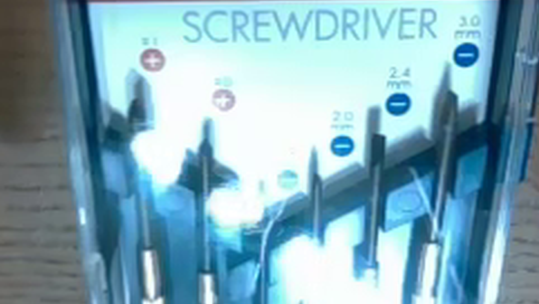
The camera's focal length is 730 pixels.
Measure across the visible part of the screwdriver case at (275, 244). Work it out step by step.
Real size ≈ 7.7 cm
Opposite edges: (81, 244), (504, 244)
Apparent size = 504 - 81 = 423 px
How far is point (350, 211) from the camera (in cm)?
12.9
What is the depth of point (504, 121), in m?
0.122
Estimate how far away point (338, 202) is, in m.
0.128
